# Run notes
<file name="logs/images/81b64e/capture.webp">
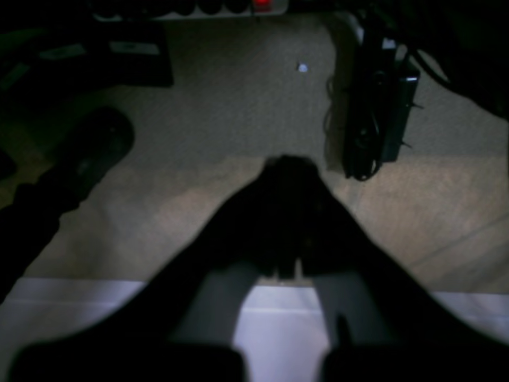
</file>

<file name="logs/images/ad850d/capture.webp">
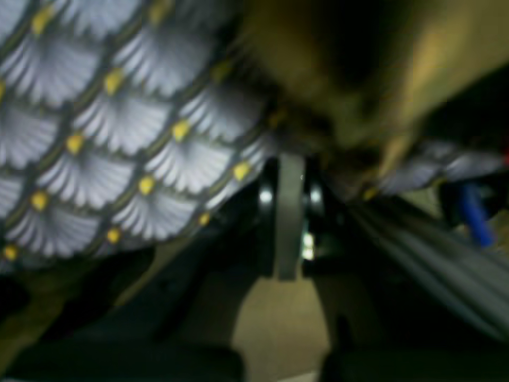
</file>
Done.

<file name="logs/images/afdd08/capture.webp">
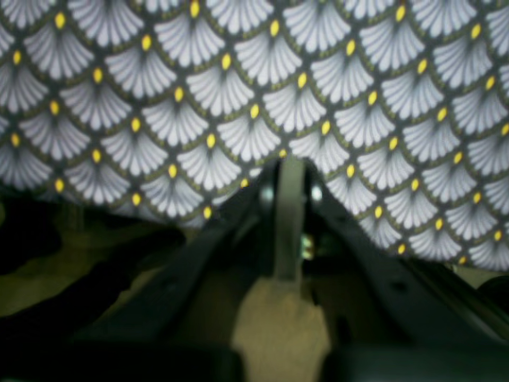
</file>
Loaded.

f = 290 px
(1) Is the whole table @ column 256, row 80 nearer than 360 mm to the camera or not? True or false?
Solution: true
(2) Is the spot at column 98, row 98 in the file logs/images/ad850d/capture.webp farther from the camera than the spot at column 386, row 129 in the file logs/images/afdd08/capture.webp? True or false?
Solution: false
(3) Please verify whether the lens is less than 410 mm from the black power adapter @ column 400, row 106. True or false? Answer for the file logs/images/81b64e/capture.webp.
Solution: false
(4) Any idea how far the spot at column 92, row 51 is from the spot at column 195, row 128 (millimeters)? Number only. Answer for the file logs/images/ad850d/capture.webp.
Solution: 42
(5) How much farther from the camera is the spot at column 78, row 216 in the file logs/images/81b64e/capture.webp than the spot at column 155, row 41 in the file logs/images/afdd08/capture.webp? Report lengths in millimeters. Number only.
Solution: 819
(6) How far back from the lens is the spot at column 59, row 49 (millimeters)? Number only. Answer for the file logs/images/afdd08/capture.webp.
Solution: 149
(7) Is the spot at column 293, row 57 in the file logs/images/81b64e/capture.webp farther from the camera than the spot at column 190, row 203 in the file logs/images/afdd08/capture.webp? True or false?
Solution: true
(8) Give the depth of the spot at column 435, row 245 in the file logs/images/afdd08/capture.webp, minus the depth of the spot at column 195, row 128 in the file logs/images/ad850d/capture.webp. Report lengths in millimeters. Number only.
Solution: 49
